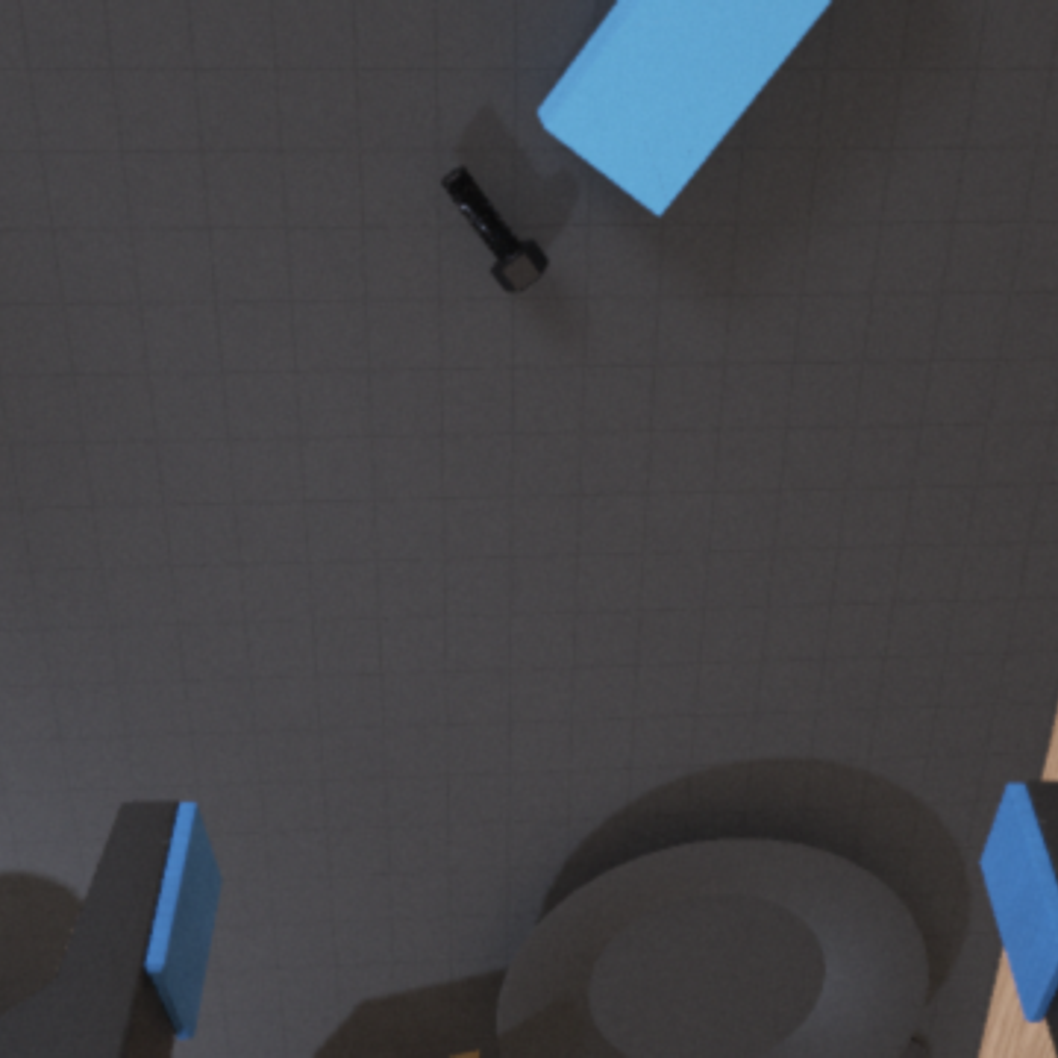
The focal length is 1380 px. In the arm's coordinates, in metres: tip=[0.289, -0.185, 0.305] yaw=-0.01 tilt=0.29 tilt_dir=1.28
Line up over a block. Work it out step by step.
Block: pixel (668, 86)
Going straight down, the gripper lands at: (471, 183)
Gap right in the image ≈ 0.048 m
Gap up in the image ≈ 0.023 m
Image right, in the arm's axes = (cos(yaw), sin(yaw)) = (cos(-0.01), sin(-0.01)) = (1.000, -0.010)
Image up, in the arm's axes = (-sin(yaw), cos(yaw)) = (0.010, 1.000)
Move = gap right × image right + gap up × image up = 0.048 × (1.000, -0.010) + 0.023 × (0.010, 1.000) = (0.048, 0.023) m
New position = tip + move = (0.289, -0.185) + (0.048, 0.023) = (0.337, -0.162) m
Length of the move = √(0.048² + 0.023²) = 0.053 m
Lined up already (within 0.02 m)? 0.053 ≥ 0.02, so no
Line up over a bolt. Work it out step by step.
Bolt: pixel (495, 233)
Going straight down, the gripper lands at: (471, 183)
Gap right in the image ≈ 0.005 m
Gap up in the image ≈ -0.013 m
Image right, in the arm's axes = (cos(yaw), sin(yaw)) = (cos(-0.01), sin(-0.01)) = (1.000, -0.010)
Image up, in the arm's axes = (-sin(yaw), cos(yaw)) = (0.010, 1.000)
Move = gap right × image right + gap up × image up = 0.005 × (1.000, -0.010) + (-0.013) × (0.010, 1.000) = (0.005, -0.013) m
New position = tip + move = (0.289, -0.185) + (0.005, -0.013) = (0.294, -0.198) m
Length of the move = √(0.005² + (-0.013)²) = 0.014 m
Lined up already (within 0.02 m)? 0.014 < 0.02, so yes
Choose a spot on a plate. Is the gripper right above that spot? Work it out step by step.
Plate: pixel (721, 962)
Going straight down, the gripper lands at: (471, 183)
Gap right in the image ≈ 0.075 m
Gap up in the image ≈ -0.279 m
Image right, in the arm's axes = (cos(yaw), sin(yaw)) = (cos(-0.01), sin(-0.01)) = (1.000, -0.010)
Image up, in the arm's axes = (-sin(yaw), cos(yaw)) = (0.010, 1.000)
Move = gap right × image right + gap up × image up = 0.075 × (1.000, -0.010) + (-0.279) × (0.010, 1.000) = (0.072, -0.280) m
New position = tip + move = (0.289, -0.185) + (0.072, -0.280) = (0.361, -0.465) m
Length of the move = √(0.072² + (-0.280)²) = 0.289 m
Lined up (within 0.02 m)? 0.289 ≥ 0.02, so no
